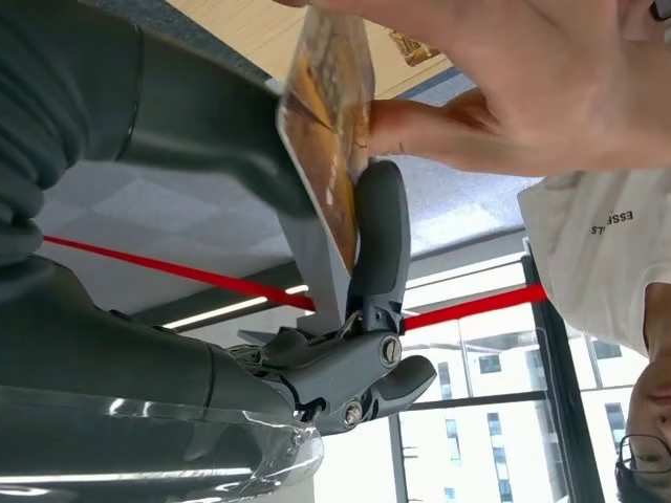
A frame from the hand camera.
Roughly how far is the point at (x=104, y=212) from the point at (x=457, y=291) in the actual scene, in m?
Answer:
2.924 m or so.
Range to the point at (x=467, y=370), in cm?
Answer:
Roughly 389.1 cm.
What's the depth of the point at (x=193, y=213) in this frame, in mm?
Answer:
Approximately 2839 mm.
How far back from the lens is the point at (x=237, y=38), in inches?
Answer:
Maybe 19.4 in.
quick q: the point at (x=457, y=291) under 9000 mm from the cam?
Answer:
yes
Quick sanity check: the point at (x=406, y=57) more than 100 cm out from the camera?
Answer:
no
